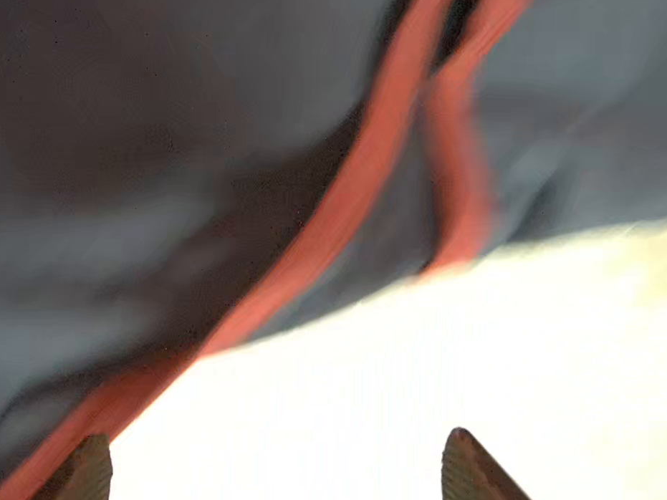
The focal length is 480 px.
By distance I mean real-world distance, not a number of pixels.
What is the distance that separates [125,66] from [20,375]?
10.3 centimetres

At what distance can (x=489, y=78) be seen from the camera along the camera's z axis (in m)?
0.190

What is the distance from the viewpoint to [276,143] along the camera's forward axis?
0.557 ft

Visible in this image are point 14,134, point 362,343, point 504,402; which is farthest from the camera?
point 504,402

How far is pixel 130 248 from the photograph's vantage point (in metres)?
0.161

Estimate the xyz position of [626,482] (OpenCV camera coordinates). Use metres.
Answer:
(0.138, 0.101, 0.266)

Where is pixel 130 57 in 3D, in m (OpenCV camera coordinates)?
(-0.068, -0.060, 0.147)

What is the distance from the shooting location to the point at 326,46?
0.548 ft

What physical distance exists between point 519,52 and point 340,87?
75 mm

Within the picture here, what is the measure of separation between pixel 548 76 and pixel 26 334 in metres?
0.215

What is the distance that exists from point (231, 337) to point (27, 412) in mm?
73

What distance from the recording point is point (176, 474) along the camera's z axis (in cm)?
18.5

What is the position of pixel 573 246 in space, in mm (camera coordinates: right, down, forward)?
(102, -4, 225)

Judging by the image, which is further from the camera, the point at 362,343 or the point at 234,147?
the point at 362,343

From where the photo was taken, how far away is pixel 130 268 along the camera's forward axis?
16.3 centimetres

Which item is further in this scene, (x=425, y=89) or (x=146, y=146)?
(x=425, y=89)

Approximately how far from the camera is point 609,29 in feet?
0.666

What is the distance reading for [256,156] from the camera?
0.169 m

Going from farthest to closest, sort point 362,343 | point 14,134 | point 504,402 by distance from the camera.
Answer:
1. point 504,402
2. point 362,343
3. point 14,134

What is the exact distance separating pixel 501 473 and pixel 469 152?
0.423 ft

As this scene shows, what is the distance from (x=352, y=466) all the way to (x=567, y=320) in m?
0.112

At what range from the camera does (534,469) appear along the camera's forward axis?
9.61 inches
